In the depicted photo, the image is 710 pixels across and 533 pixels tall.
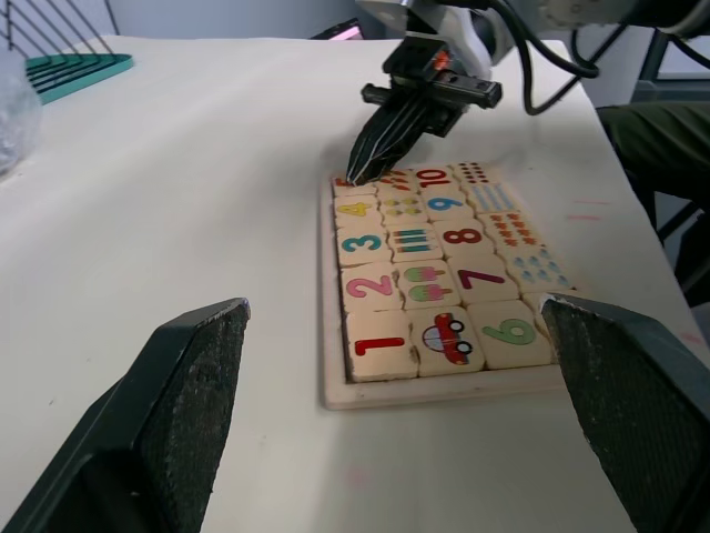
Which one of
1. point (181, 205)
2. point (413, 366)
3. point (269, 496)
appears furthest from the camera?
point (181, 205)

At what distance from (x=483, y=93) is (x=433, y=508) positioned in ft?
0.768

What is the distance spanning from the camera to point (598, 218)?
0.857 ft

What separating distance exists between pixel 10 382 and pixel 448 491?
18.0 cm

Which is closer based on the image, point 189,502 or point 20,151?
point 189,502

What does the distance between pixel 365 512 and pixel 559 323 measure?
0.286ft

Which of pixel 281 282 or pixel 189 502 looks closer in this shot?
pixel 189 502

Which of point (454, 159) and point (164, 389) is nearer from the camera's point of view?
point (164, 389)

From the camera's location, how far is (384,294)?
0.691 feet

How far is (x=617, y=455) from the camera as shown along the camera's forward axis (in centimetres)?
7.5

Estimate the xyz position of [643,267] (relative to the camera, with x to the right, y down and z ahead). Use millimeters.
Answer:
(149, 1, 224)

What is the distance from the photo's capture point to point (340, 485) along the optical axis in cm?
14.3

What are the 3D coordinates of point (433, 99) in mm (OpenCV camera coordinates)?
(52, -114, 298)

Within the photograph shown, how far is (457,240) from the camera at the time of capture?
0.798 ft

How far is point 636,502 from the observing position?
7.0 centimetres

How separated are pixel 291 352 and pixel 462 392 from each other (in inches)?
2.85

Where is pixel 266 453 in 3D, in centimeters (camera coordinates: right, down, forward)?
(-3.2, 6.6, 15.2)

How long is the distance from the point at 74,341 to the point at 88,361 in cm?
1.6

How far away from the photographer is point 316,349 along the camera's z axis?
0.188 metres

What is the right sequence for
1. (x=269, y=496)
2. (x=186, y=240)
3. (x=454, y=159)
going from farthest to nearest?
(x=454, y=159) → (x=186, y=240) → (x=269, y=496)

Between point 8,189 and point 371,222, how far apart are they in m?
0.278

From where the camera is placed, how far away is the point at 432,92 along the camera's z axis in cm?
29.3

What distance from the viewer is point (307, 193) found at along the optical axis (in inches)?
11.64
